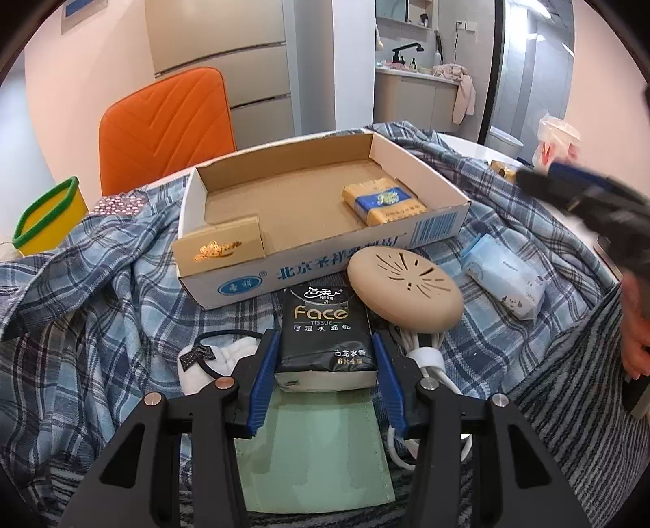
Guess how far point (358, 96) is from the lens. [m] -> 1.034m
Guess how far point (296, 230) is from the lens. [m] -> 0.224m
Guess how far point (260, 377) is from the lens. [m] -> 0.083m
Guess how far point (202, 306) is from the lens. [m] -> 0.161m
